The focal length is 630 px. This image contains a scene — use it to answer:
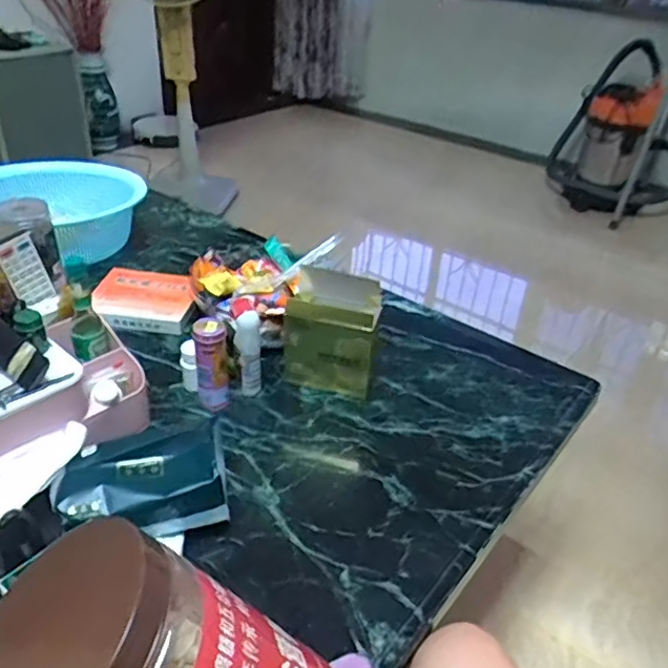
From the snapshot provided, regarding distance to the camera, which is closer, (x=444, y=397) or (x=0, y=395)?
(x=0, y=395)

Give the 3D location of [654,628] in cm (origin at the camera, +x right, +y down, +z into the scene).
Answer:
(57.7, 53.0, 113.3)

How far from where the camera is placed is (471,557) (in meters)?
0.649

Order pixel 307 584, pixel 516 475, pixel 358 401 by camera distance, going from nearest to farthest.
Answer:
pixel 307 584, pixel 516 475, pixel 358 401

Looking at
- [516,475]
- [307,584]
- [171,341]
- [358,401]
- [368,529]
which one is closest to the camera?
[307,584]

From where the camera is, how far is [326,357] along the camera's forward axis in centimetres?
81.7

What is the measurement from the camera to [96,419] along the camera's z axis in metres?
0.706

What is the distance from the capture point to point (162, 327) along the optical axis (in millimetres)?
936

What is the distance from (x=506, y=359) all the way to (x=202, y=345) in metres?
0.451

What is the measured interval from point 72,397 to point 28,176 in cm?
58.3

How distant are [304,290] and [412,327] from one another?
23.0 cm

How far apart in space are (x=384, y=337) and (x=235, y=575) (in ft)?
1.504

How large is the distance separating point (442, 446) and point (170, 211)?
0.815 metres

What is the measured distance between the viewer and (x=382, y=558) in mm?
634

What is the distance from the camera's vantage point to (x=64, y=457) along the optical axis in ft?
2.106

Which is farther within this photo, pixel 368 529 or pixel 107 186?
pixel 107 186

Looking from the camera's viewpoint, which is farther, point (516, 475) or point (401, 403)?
point (401, 403)

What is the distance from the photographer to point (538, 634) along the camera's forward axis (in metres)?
1.092

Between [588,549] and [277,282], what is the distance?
2.677ft

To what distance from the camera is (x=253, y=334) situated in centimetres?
77.7

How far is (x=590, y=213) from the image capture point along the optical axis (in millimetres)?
2591

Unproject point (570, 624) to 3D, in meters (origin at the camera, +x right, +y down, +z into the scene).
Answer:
(0.420, 0.515, 1.117)

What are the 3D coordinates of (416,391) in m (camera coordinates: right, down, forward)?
(0.112, 0.078, 0.855)
